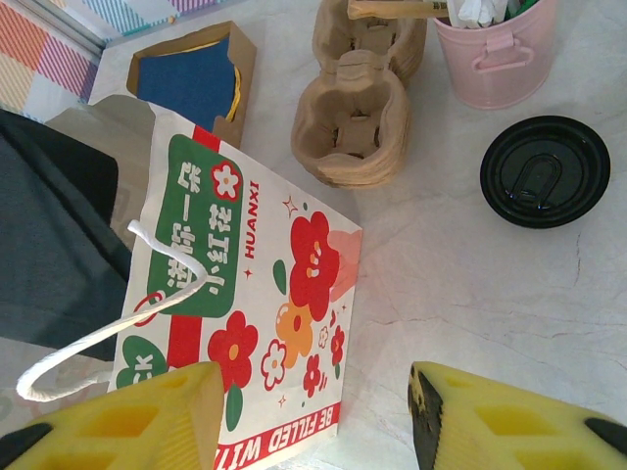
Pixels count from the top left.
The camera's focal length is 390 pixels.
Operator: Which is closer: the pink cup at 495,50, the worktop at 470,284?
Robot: the pink cup
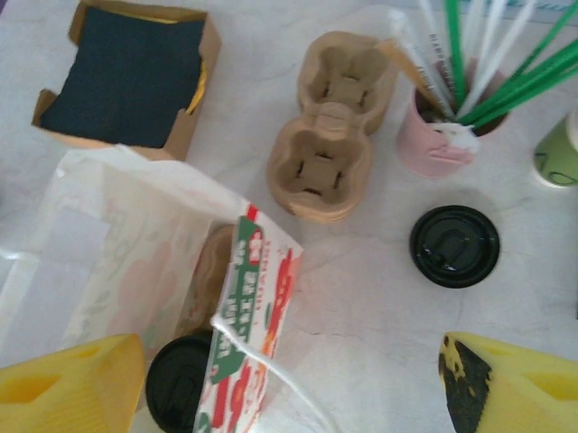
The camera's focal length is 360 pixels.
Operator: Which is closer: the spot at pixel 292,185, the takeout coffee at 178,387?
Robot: the takeout coffee at 178,387
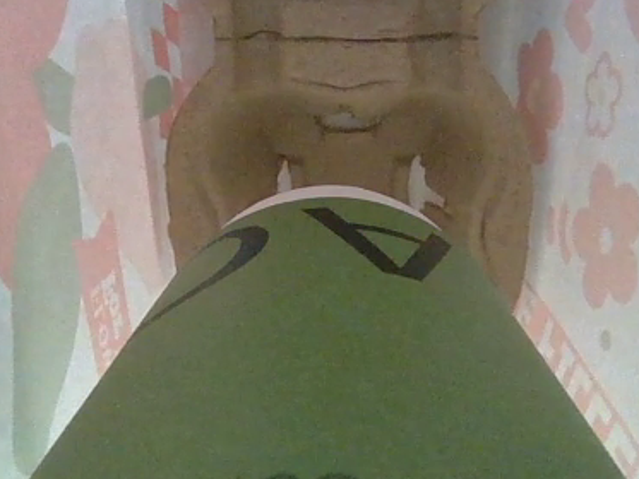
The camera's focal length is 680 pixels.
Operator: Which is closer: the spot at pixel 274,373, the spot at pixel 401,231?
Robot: the spot at pixel 274,373
